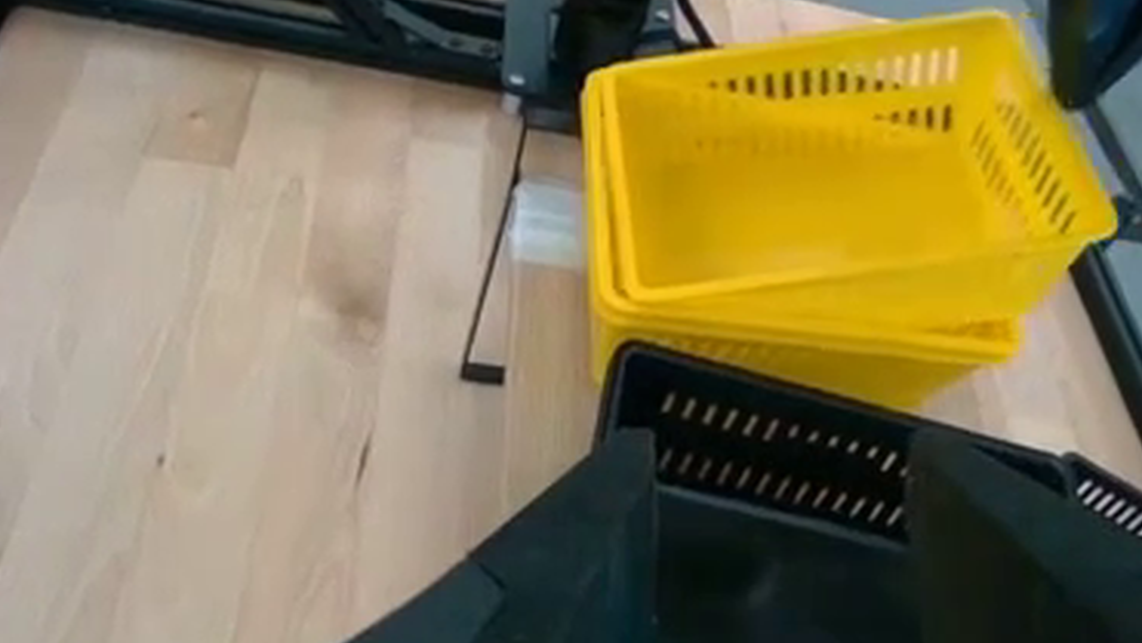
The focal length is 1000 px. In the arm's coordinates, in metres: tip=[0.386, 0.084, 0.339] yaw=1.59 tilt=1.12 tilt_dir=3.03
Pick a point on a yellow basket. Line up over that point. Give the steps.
Yellow basket: at (854, 186)
Where the gripper would land: below the image
Offset right in the image ≈ 0.107 m
Offset up in the image ≈ 0.263 m
Image right, in the arm's axes = (cos(yaw), sin(yaw)) = (cos(1.59), sin(1.59)) = (-0.019, 1.000)
Image up, in the arm's axes = (-sin(yaw), cos(yaw)) = (-1.000, -0.019)
Move = offset right · image right + offset up · image up = 0.107 · (-0.019, 1.000) + 0.263 · (-1.000, -0.019) = (-0.265, 0.102) m
Target = tip + move = (0.386, 0.084) + (-0.265, 0.102) = (0.121, 0.186) m
Length of the move = √((-0.265)² + 0.102²) = 0.284 m
Already lined up (within 0.02 m)? 0.284 ≥ 0.02, so no
